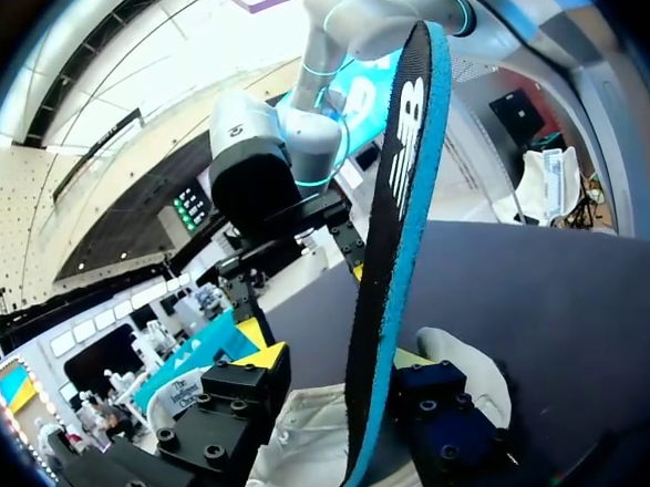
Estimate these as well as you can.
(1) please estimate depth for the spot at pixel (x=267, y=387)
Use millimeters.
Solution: 80
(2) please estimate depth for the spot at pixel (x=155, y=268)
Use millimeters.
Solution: 6170
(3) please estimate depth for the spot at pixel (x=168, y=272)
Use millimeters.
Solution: 6385
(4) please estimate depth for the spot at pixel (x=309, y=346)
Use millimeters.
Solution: 445
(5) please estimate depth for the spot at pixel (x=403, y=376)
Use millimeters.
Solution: 70
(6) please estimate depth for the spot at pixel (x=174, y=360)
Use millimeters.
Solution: 578
